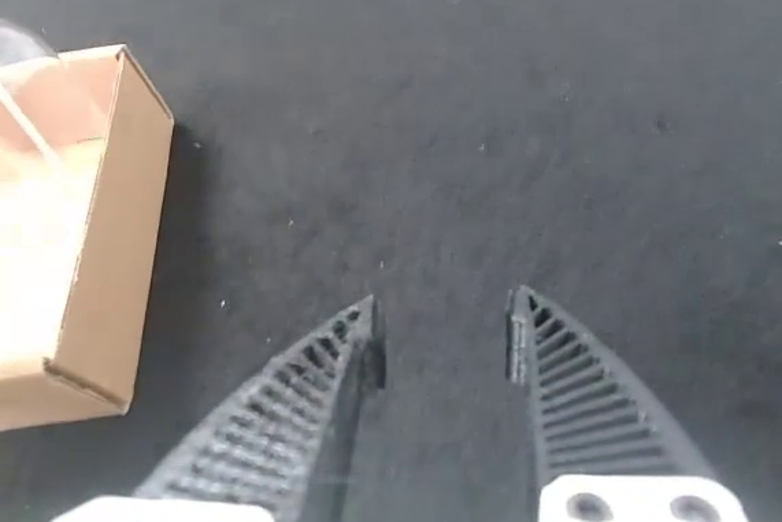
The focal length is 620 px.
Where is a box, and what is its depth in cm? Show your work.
Location: (117, 196)
Edges: (86, 50), (86, 418)
Size in the image = 418 - 50 = 368 px
Real size ≈ 14.5 cm
Distance from the camera = focal length * real size / size in the image = 620 * 14.5 / 368 = 24.4 cm
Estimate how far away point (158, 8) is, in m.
0.356
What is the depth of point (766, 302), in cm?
22.5
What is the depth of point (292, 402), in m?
0.100
